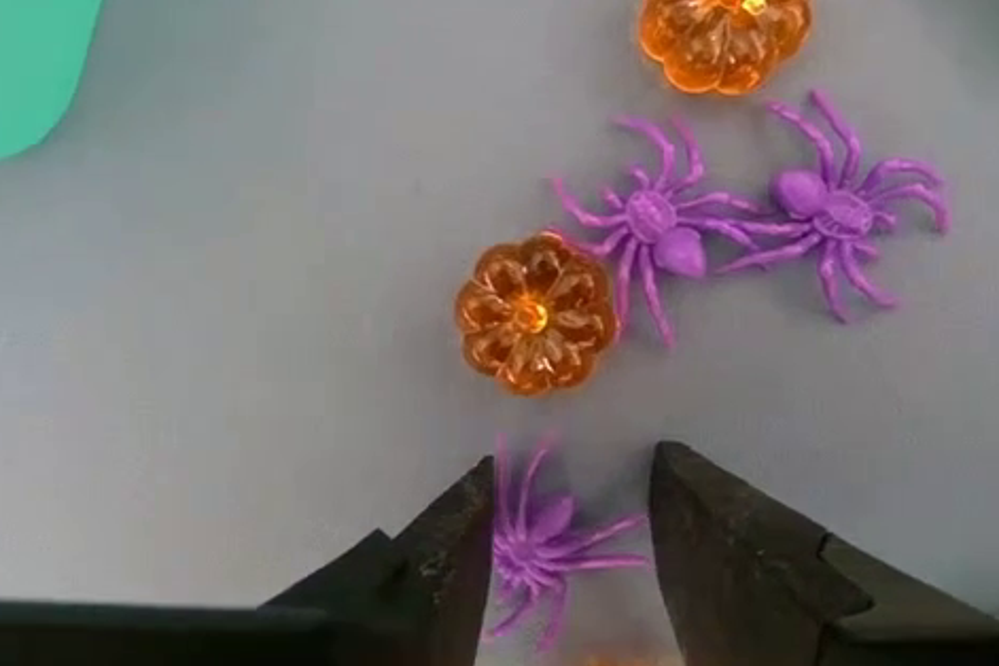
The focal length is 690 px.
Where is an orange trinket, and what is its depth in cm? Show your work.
Pixel: (722, 20)
Edges: (639, 34), (807, 34)
Size in pixels = 807 - 639 = 168 px
Real size: about 2.0 cm
Distance from the camera = focal length * real size / size in pixels = 690 * 2.0 / 168 = 8.2 cm
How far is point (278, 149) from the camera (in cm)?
9.6
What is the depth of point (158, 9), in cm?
9.6
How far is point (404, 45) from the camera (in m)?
0.092
